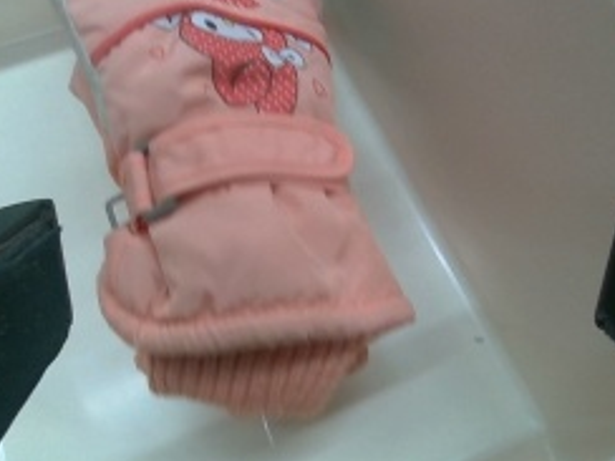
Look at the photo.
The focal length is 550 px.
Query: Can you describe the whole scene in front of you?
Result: A padded pink glove with a ribbed knit cuff, a strap and a red cartoon print lies on a smooth white surface. A plain beige surface runs along the right side. Dark gripper fingers show at the left and right edges of the view.
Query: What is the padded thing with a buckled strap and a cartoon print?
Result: It is a winter glove or mitten.
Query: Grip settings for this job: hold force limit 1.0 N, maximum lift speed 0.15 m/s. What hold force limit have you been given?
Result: The hold force limit is 1.0 N.
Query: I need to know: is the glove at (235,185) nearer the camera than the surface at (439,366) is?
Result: yes
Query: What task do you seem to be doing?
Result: Probably picking up a glove.
